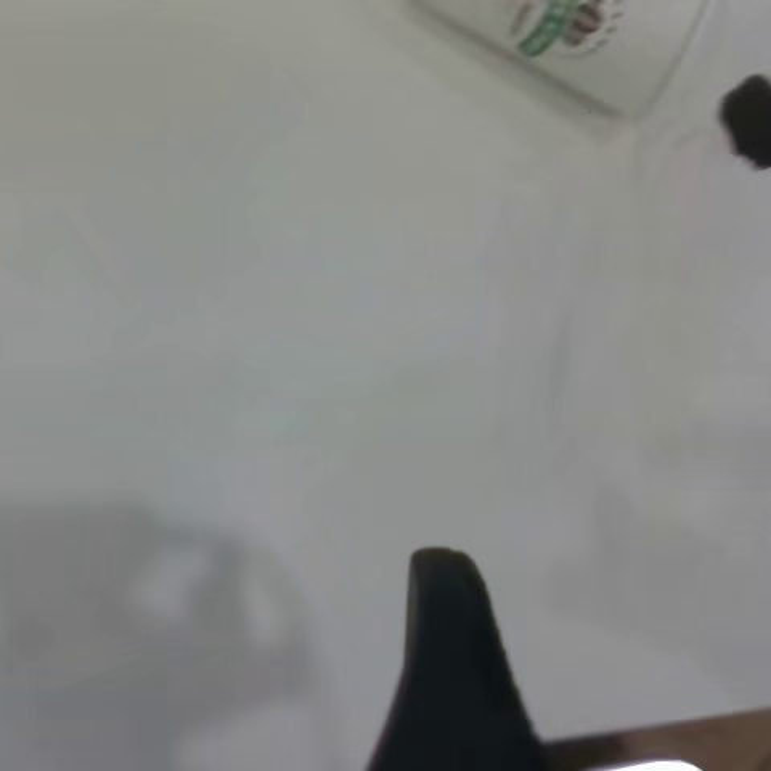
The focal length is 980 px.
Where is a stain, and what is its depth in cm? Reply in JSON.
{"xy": [754, 108], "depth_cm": 50.8}
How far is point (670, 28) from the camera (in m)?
0.476
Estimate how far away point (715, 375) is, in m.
0.484
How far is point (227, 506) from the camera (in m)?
0.448
